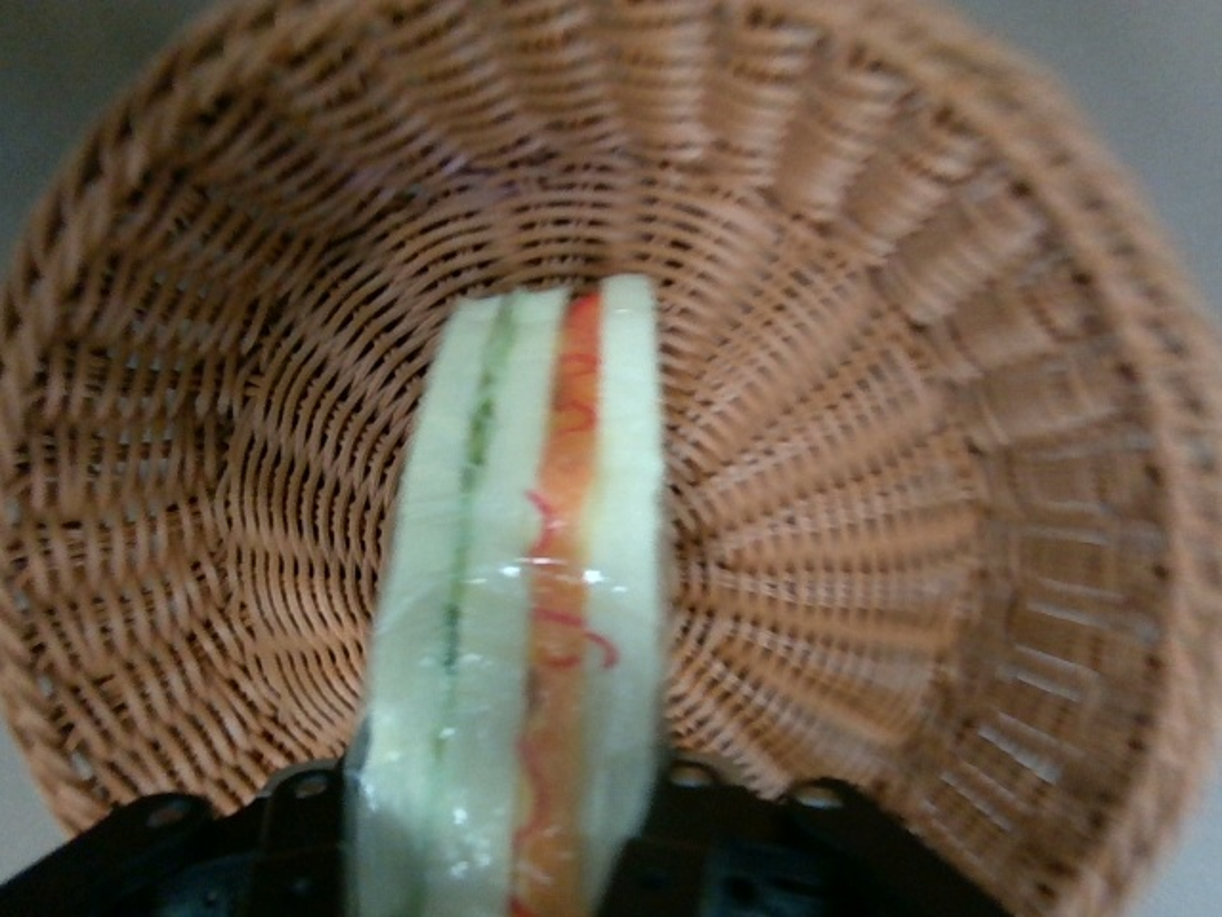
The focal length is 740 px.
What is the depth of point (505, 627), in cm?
12.7
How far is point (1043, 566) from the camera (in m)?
0.18
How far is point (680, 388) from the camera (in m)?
0.20
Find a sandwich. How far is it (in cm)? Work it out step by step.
Location: (527, 610)
Edge pixels: (380, 591), (664, 602)
Apparent span = √((664 - 380)² + (602 - 591)²) = 284 px
Physical span ≈ 5.1 cm
Distance from the camera = focal length · physical span / apparent span = 740 · 5.1 / 284 = 13.3 cm
